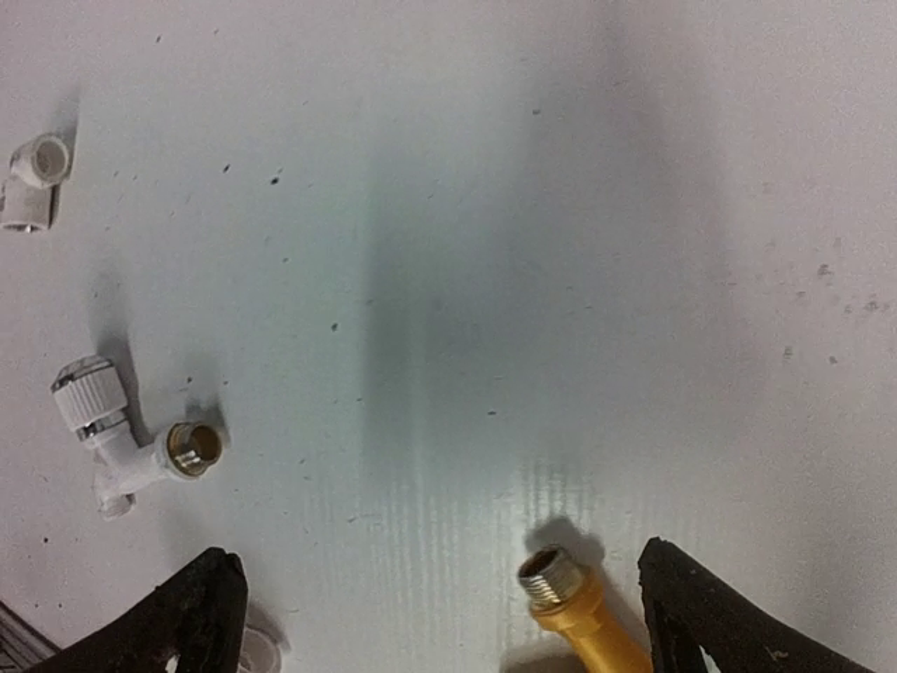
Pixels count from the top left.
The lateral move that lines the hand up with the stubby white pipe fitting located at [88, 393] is 18.1 centimetres to the left.
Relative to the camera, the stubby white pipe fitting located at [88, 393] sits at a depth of 20.3 centimetres.
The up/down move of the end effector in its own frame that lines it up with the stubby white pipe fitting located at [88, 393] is 2.9 centimetres down.
